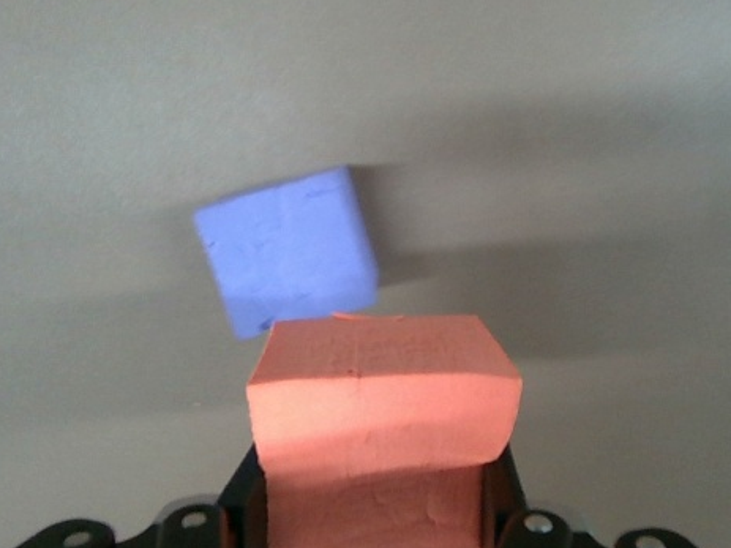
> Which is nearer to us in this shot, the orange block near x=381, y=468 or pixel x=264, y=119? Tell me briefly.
The orange block near x=381, y=468 is nearer the lens.
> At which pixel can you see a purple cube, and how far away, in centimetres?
x=286, y=250, 25.9 cm
